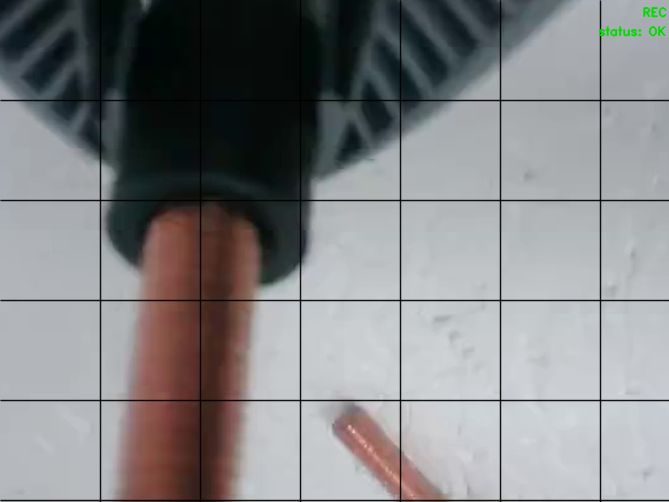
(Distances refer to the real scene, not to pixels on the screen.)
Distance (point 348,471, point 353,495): 9 mm
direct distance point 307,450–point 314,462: 5 mm
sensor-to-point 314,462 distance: 212 mm
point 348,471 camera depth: 212 mm
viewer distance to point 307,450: 213 mm
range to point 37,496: 202 mm
